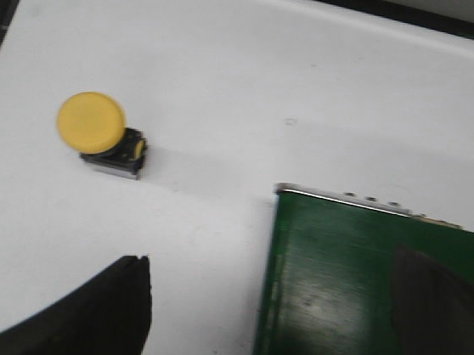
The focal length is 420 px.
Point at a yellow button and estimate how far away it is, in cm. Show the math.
Position in the image: (92, 123)
Endpoints: (91, 92), (91, 153)
Apparent size = 153 - 92 = 61 px
True size: about 3.7 cm
Distance = focal length * true size / apparent size = 420 * 3.7 / 61 = 25.5 cm
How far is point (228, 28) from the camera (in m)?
0.35
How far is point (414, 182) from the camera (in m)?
0.33
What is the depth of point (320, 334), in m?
0.23
